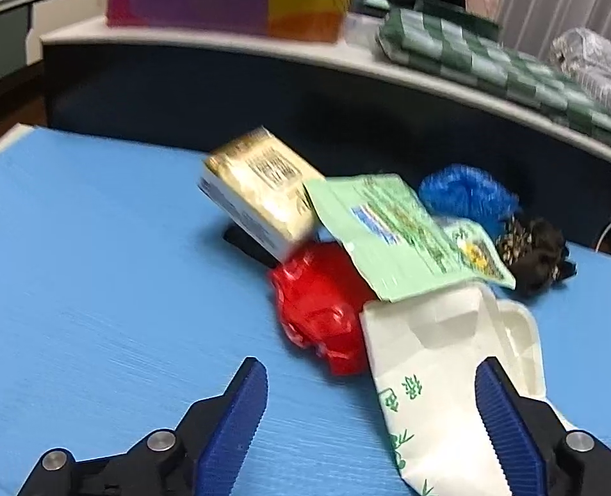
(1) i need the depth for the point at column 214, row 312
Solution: Approx. 209 mm.
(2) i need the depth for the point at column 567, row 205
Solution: Approx. 290 mm.
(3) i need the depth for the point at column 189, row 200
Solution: Approx. 280 mm.
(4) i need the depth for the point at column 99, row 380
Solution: Approx. 166 mm.
